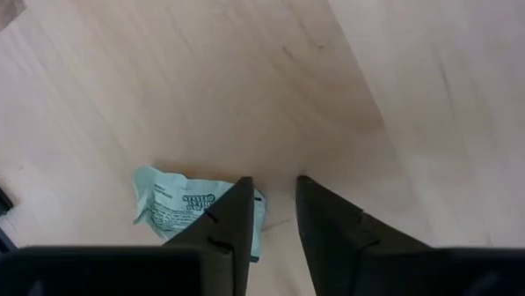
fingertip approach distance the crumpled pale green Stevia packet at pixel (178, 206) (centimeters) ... 0.7
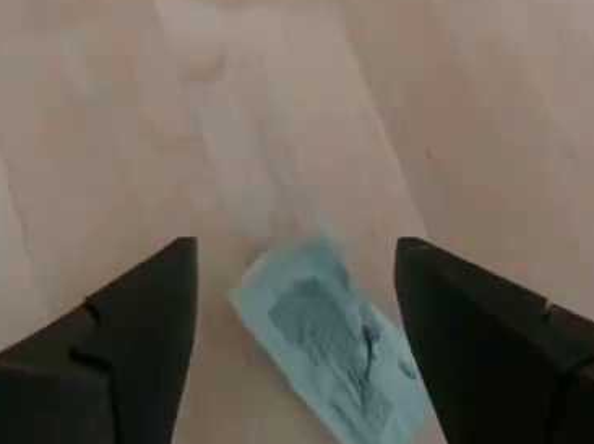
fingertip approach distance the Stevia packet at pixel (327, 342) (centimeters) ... 0.7
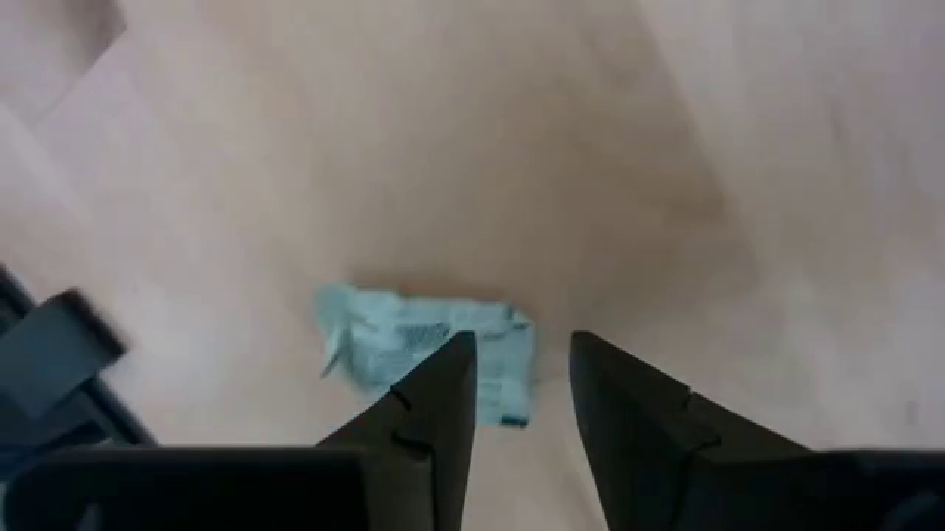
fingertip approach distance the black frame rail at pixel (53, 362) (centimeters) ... 3.5
